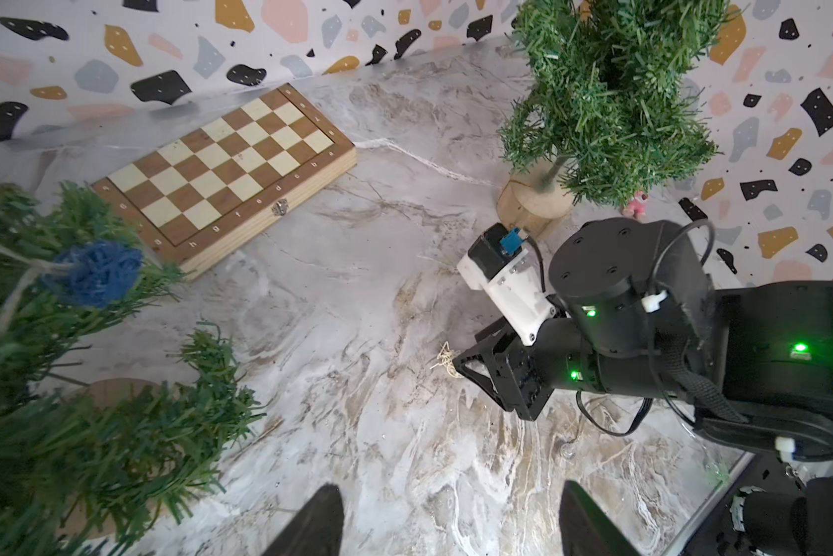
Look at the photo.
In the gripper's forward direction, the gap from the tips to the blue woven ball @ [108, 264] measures 0.08 m.
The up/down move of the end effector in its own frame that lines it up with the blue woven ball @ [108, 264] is 0.04 m up.
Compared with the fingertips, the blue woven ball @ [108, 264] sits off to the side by 0.16 m to the left.
